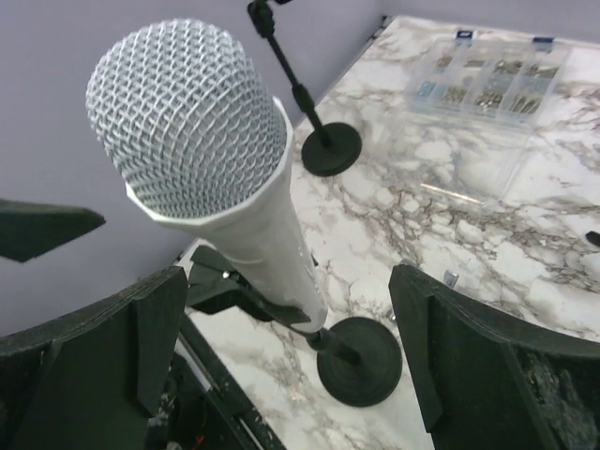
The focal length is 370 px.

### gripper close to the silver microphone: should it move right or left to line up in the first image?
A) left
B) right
A

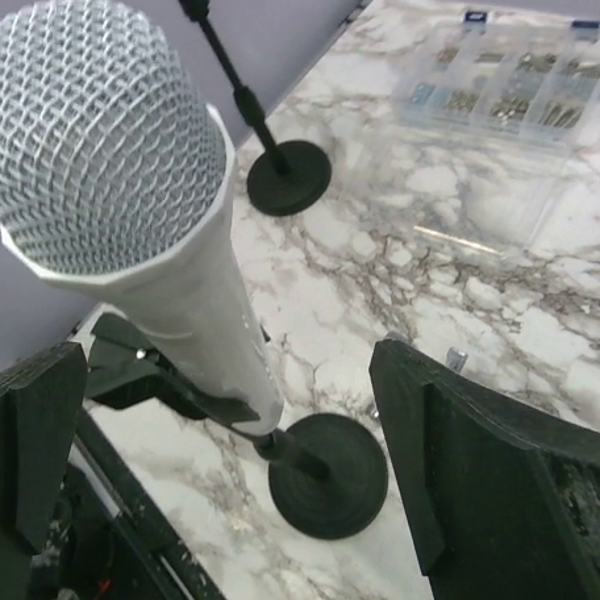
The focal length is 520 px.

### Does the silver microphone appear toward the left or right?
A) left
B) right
A

